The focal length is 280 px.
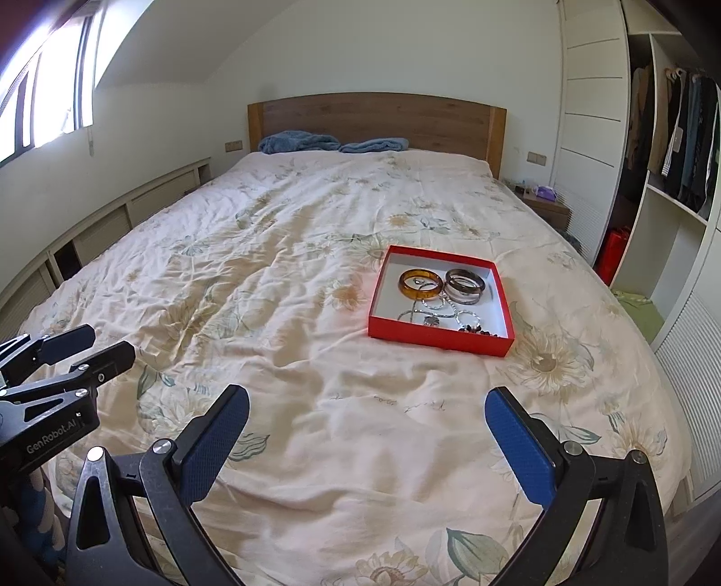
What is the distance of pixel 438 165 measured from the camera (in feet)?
4.427

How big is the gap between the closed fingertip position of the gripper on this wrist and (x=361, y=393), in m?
0.192

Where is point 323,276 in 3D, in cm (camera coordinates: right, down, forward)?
(-8.0, -5.6, 50.4)

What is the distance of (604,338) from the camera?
352 mm

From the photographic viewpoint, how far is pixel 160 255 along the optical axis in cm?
58.0

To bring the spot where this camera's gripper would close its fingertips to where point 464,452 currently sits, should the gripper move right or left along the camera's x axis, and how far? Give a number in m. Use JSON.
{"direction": "right", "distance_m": 0.094}

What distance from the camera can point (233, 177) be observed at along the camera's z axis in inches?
51.47

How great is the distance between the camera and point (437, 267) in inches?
20.38

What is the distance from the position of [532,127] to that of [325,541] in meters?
2.360

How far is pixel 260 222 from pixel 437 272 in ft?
1.674

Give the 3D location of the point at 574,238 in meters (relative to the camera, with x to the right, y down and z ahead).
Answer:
(1.397, -0.464, 1.448)

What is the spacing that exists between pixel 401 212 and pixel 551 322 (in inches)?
20.64

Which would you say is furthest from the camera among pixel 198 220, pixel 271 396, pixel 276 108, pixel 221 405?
pixel 276 108

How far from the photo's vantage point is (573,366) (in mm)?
322

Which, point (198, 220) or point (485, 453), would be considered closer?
point (485, 453)

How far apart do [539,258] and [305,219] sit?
599 mm

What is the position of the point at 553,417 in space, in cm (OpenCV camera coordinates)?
(23.0, 13.7, 26.8)

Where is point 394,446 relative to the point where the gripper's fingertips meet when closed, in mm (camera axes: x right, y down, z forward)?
(25, 101, 121)

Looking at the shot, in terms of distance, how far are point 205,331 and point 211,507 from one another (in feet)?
0.868

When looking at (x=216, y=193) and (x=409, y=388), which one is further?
(x=216, y=193)

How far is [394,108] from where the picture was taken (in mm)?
1528

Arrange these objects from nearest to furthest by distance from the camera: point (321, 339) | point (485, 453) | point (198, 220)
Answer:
point (485, 453) < point (321, 339) < point (198, 220)

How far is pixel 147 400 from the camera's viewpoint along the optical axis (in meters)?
0.263

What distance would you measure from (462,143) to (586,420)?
1.904 metres

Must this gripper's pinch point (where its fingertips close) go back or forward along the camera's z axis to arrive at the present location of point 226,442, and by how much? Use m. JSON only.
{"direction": "back", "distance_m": 0.049}

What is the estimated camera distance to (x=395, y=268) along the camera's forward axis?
51.6 cm
